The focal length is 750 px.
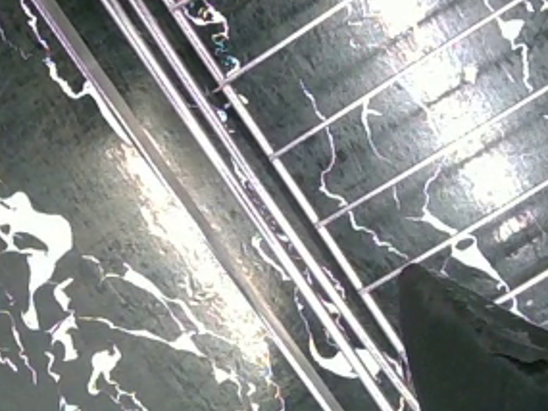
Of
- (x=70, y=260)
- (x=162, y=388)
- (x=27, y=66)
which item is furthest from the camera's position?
(x=162, y=388)

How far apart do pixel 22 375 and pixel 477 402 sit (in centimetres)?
23.4

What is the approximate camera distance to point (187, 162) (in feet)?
0.917

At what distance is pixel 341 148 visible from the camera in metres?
0.283

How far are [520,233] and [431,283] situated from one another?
0.178 metres

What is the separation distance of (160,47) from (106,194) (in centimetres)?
6.0

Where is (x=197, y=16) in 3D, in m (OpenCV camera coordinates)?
(-0.027, -0.067, 0.264)

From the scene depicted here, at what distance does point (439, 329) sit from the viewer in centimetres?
12.8

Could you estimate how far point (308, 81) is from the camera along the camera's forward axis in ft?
0.900

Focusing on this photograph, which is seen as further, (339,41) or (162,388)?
(162,388)

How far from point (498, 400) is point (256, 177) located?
0.186 meters

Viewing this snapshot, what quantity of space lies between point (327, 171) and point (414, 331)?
14.7 cm

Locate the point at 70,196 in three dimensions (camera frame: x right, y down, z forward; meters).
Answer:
(-0.078, -0.003, 0.280)

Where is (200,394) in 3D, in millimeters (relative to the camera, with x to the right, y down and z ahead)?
(-30, 78, 310)

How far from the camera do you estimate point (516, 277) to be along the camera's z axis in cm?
30.5

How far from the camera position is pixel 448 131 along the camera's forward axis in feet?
0.935

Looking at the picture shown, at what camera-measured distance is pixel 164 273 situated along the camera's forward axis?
0.959 feet

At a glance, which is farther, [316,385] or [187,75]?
[316,385]

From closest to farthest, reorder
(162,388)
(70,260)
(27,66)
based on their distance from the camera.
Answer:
(27,66)
(70,260)
(162,388)

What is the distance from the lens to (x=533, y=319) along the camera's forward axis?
0.312m

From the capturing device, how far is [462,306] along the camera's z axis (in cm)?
12.1

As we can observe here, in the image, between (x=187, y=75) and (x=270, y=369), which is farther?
(x=270, y=369)

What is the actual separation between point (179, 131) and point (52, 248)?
68 mm
